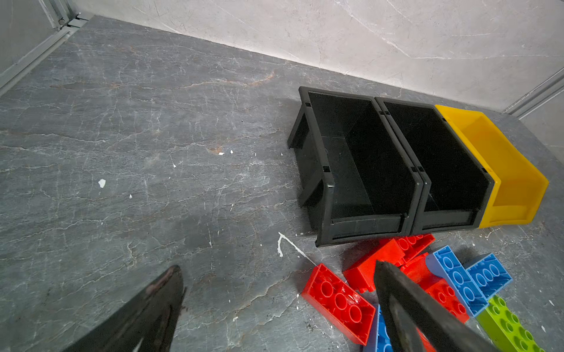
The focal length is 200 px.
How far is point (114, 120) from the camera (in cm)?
26.2
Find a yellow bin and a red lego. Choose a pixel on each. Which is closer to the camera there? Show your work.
Yellow bin: at (510, 160), depth ~ 32.0 cm
Red lego: at (327, 294), depth ~ 19.3 cm
Compare the depths: 19.3 < 32.0
Closer: red lego
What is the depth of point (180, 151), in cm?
26.1
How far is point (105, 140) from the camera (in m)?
0.244
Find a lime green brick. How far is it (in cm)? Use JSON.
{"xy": [506, 331], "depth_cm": 22.1}
